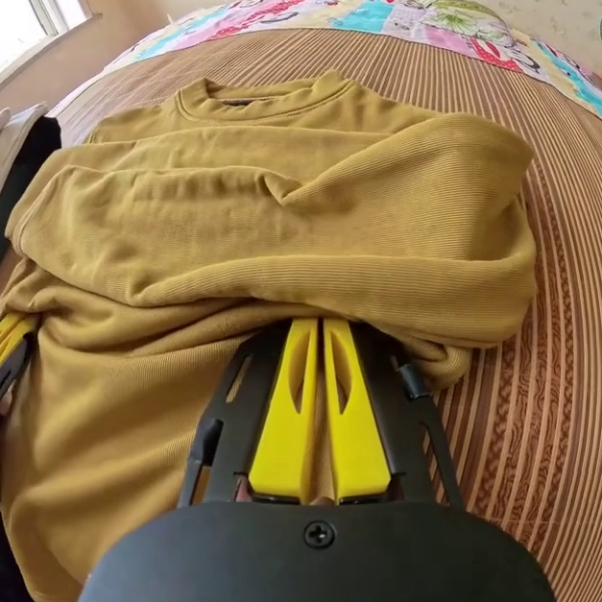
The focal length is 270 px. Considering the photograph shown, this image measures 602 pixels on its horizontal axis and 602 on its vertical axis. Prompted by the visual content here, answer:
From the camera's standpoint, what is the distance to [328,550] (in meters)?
0.037

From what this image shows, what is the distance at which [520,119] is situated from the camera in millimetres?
269

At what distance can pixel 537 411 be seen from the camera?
5.15 inches

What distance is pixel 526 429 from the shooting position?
5.02 inches

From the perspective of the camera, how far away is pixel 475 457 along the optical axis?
0.128m

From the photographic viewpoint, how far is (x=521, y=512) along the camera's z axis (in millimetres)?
103

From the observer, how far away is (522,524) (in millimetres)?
99

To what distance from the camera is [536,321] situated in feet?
0.514

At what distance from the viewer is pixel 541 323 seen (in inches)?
6.11
